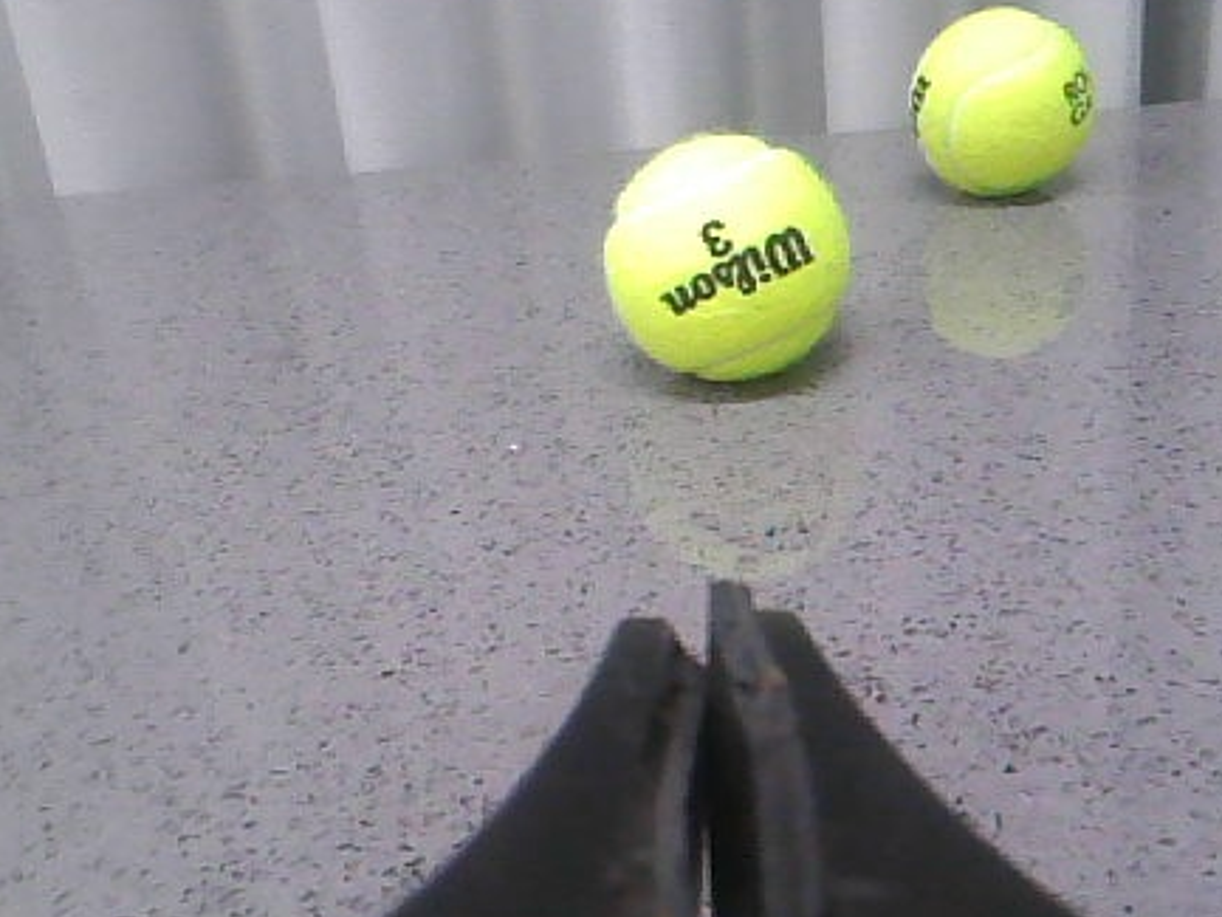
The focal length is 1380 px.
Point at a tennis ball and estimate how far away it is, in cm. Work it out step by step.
Location: (726, 249)
Endpoints: (726, 134), (726, 379)
Span in pixels = 379 - 134 = 245 px
Real span ≈ 6.7 cm
Depth = focal length × real span / span in pixels = 1380 × 6.7 / 245 = 37.7 cm
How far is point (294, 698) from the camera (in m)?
0.273
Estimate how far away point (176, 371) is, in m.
0.452
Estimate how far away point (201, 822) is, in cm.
24.2
